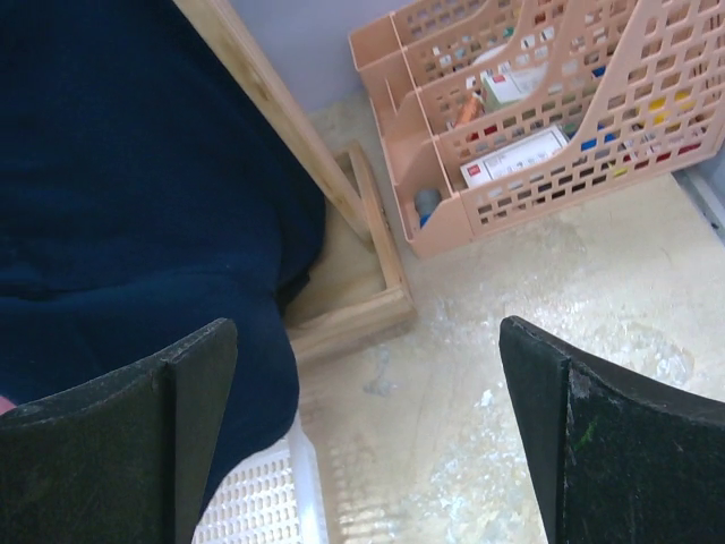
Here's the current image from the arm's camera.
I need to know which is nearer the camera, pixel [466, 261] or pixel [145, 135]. pixel [145, 135]
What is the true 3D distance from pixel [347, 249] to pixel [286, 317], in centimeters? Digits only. 11.1
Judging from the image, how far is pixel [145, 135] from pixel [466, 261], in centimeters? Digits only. 33.2
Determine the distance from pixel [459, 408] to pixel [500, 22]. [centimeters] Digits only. 46.9
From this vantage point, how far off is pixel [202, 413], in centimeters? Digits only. 11.9
